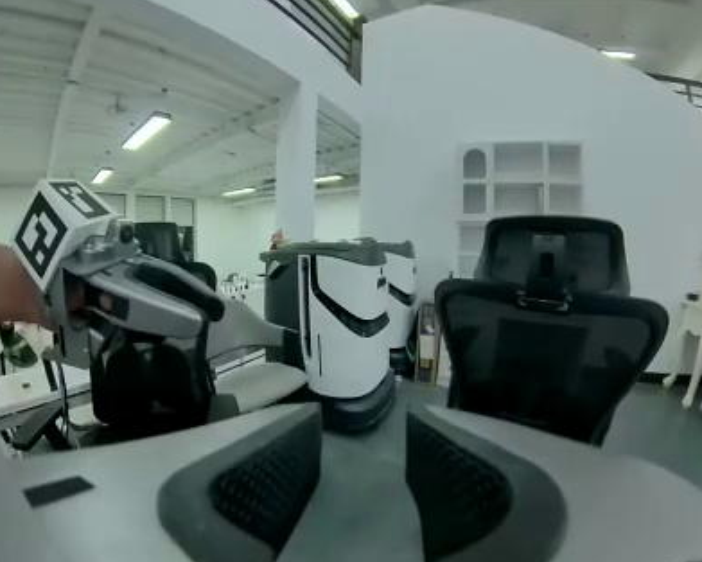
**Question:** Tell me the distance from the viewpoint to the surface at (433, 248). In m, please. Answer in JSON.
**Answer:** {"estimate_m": 2.33}

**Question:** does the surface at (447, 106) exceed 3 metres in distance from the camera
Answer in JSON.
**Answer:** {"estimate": false}

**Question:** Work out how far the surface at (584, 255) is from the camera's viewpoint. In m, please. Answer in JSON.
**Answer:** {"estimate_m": 0.41}

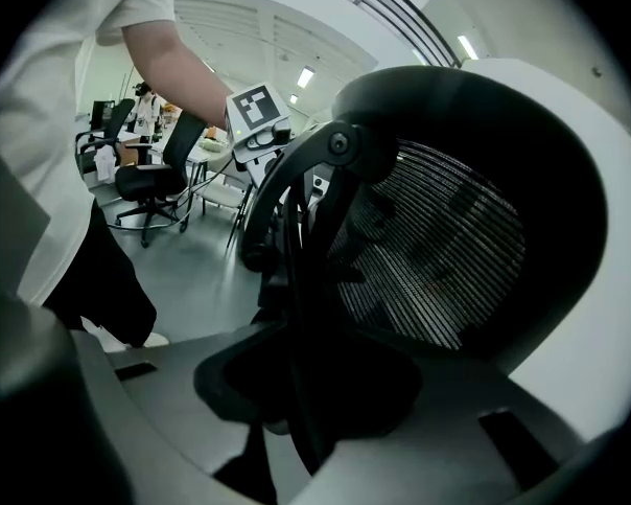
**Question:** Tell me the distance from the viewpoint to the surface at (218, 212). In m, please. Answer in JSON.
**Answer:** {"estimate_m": 1.64}

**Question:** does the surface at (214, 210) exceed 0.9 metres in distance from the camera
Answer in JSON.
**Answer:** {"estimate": true}

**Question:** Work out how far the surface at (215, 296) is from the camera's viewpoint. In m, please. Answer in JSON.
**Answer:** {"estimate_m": 0.96}

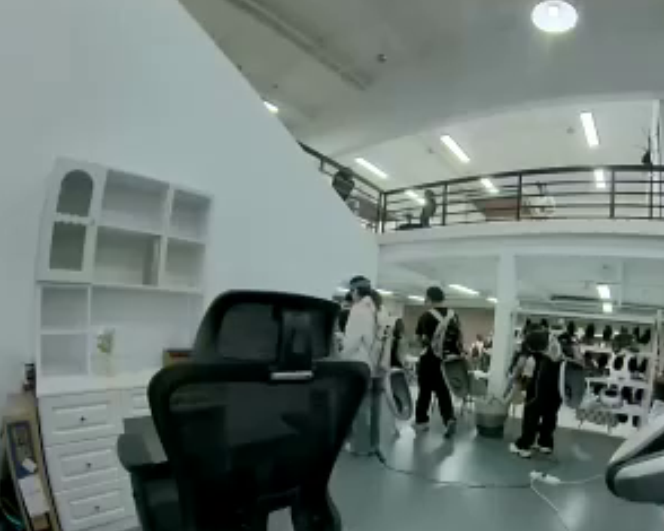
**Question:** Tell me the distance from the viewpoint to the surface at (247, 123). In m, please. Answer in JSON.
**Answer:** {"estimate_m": 2.72}

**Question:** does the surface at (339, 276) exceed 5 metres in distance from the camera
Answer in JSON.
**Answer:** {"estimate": false}

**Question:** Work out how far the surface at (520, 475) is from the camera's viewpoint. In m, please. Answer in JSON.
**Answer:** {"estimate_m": 1.94}

